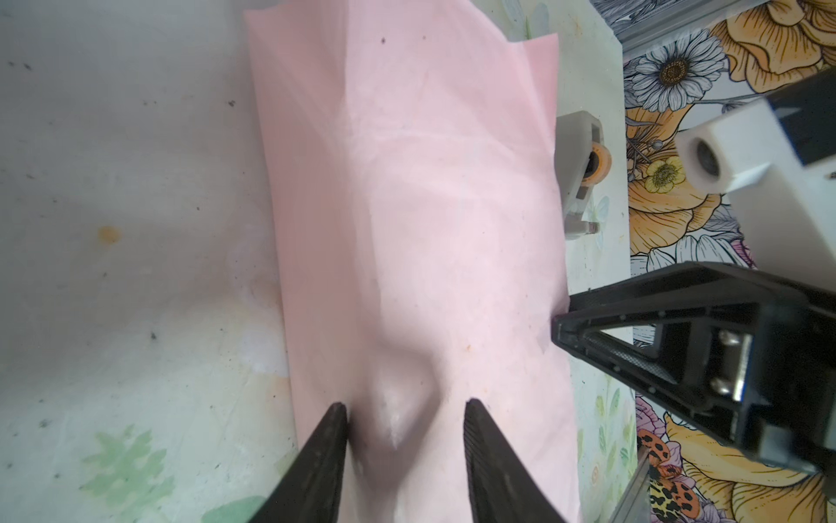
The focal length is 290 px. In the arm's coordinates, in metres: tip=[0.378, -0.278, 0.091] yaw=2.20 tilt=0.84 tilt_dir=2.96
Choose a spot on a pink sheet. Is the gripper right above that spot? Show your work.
Pink sheet: at (407, 110)
Spot straight below the gripper: (405, 421)
Error right in the image ~ -0.008 m
Error up in the image ~ 0.089 m
Image right, in the arm's axes = (cos(yaw), sin(yaw)) = (cos(2.20), sin(2.20)) = (-0.589, 0.808)
Image up, in the arm's axes = (-sin(yaw), cos(yaw)) = (-0.808, -0.589)
Move = error right * image right + error up * image up = -0.008 * (-0.589, 0.808) + 0.089 * (-0.808, -0.589) = (-0.067, -0.059) m
New position = tip + move = (0.378, -0.278) + (-0.067, -0.059) = (0.311, -0.337) m
Distance to move = sqrt((-0.067)**2 + (-0.059)**2) = 0.089 m
Lined up (within 0.02 m)? 0.089 >= 0.02, so no
